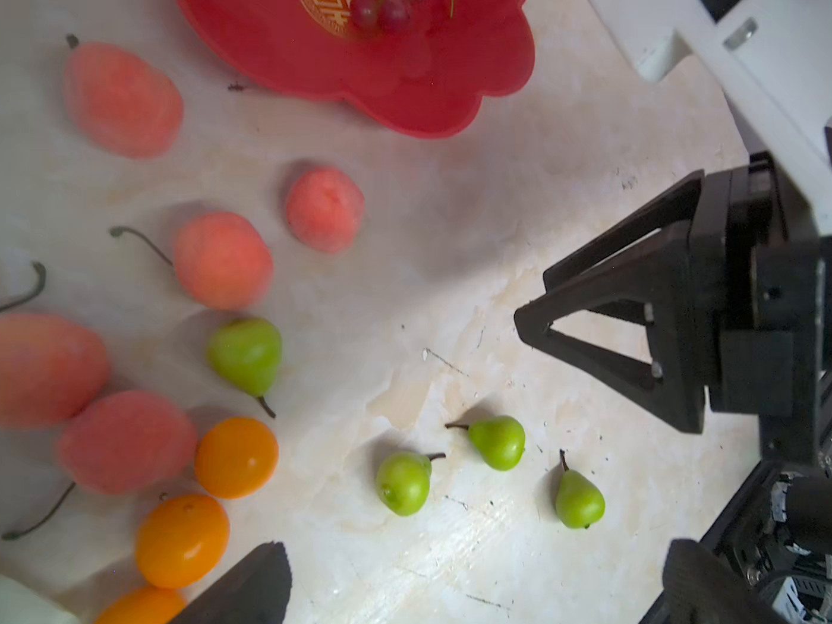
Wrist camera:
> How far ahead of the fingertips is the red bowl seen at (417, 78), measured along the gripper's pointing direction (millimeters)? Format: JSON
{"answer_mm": 273}
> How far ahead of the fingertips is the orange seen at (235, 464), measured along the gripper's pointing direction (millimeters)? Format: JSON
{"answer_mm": 70}
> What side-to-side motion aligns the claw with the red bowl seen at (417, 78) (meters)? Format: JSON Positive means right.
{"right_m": -0.036}
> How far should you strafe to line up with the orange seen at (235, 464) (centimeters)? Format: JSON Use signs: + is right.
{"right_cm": -10.0}
